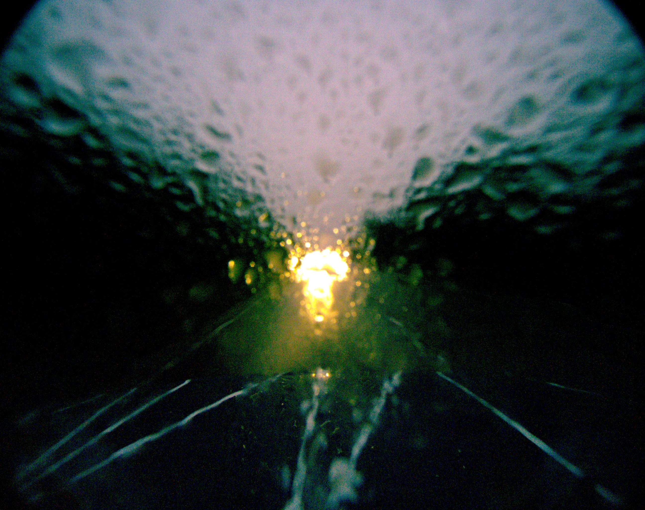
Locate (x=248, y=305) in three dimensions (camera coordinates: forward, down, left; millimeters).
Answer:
(8017, 1696, 2678)

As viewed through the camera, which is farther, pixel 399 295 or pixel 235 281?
pixel 235 281

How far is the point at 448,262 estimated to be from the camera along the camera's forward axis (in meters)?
17.1

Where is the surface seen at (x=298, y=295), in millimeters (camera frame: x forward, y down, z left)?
(9490, 1573, 1049)

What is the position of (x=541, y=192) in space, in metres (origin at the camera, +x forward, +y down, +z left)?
(11.34, -3.25, -10.93)

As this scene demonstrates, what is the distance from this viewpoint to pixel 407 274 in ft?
54.5

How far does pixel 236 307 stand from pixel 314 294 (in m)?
2.96

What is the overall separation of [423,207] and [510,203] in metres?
12.8

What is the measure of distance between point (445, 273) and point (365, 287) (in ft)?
25.8

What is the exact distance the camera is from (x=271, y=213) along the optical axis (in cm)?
6707

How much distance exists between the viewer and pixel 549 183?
35.7 ft

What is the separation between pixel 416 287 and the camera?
410 inches

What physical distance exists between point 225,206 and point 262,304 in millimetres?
39911

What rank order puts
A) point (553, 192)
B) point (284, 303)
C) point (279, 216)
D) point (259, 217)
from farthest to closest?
point (279, 216) > point (259, 217) > point (553, 192) > point (284, 303)

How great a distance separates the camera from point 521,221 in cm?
1453

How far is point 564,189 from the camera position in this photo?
11735 millimetres

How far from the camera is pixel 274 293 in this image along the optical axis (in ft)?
33.4

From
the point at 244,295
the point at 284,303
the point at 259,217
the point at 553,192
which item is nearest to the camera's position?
the point at 284,303

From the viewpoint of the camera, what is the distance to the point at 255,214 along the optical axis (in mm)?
60420

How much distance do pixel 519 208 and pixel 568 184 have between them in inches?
81.1

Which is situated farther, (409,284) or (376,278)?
(376,278)

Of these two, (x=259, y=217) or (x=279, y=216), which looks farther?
(x=279, y=216)

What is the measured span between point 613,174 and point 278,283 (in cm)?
1555
